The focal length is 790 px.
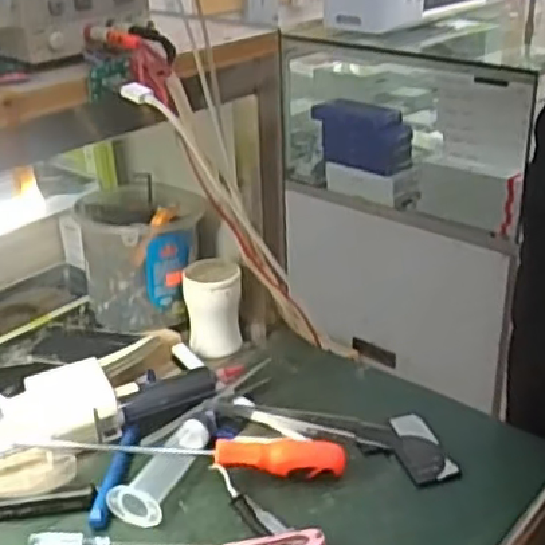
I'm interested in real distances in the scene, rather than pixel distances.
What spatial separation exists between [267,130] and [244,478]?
0.958 feet

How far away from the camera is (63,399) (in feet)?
2.154

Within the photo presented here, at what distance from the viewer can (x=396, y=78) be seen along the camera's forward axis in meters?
1.930

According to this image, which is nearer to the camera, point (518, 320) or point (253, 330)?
point (518, 320)

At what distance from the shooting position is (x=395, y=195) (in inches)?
55.63

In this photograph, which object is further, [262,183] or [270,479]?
[262,183]

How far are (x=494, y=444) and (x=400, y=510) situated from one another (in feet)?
0.348

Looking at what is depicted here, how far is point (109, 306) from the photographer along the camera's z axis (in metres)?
0.786

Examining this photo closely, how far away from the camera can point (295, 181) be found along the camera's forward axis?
1569 mm

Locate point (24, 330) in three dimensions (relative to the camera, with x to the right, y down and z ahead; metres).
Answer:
(-0.251, 0.059, 0.815)

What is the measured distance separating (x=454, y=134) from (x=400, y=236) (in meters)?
0.212

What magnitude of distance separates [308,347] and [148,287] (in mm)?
164

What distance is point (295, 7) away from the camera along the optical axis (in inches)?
84.87

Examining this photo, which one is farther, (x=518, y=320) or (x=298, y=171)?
(x=298, y=171)

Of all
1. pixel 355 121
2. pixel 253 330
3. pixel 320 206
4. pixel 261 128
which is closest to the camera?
pixel 261 128

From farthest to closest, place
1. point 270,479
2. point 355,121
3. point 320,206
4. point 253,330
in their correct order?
1. point 320,206
2. point 355,121
3. point 253,330
4. point 270,479

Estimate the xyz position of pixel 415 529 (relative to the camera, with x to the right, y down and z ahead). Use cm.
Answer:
(10.1, 18.1, 56.0)

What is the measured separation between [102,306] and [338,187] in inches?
30.61

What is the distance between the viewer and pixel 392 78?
1.924 meters

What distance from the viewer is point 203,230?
81.1 centimetres

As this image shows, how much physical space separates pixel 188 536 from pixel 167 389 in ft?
0.505

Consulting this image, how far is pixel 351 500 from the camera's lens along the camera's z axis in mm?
591

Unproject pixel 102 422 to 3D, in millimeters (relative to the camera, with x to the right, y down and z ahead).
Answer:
(-135, 119, 637)
